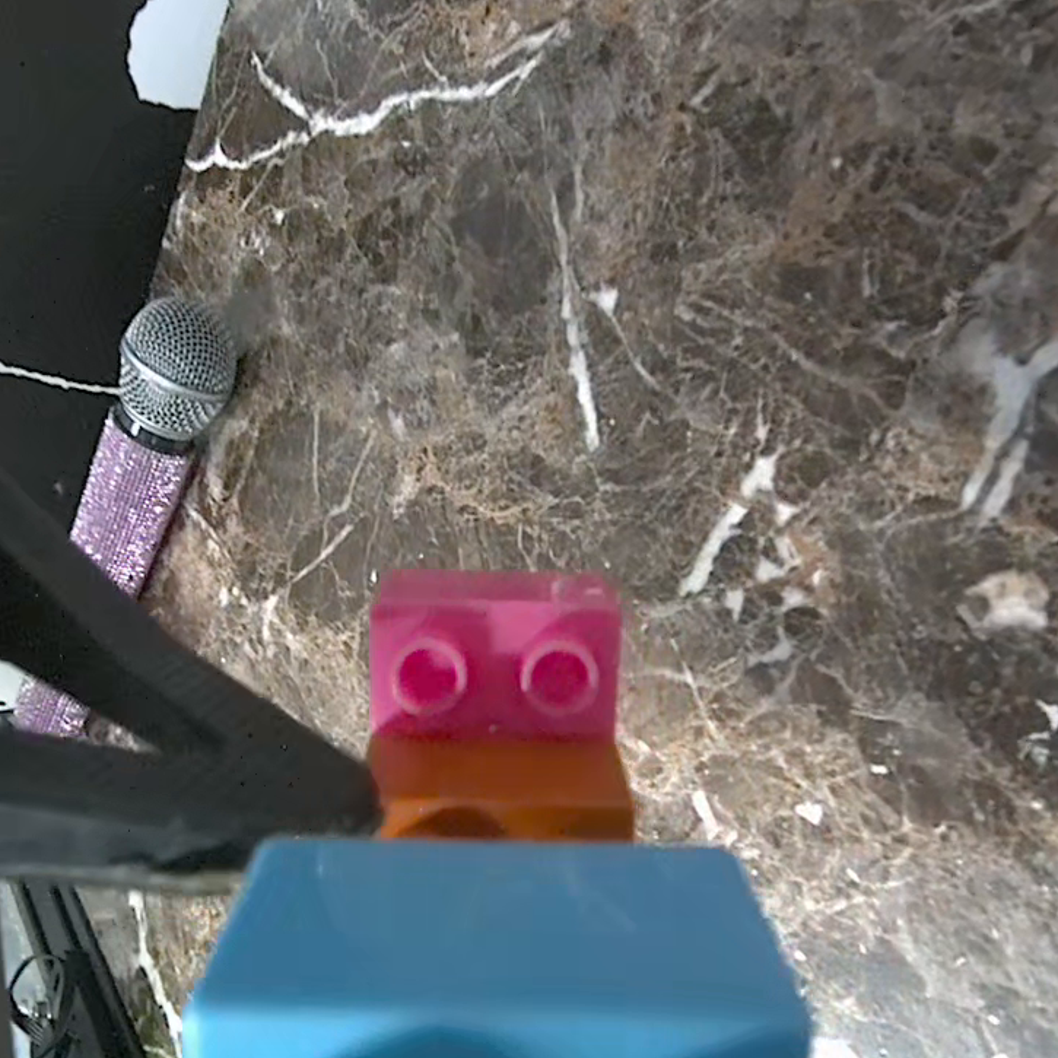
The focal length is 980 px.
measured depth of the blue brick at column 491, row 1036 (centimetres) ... 5.0
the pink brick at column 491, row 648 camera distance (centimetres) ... 12.1
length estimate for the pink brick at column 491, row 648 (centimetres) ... 3.1
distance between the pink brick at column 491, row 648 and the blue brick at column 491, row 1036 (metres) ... 0.073
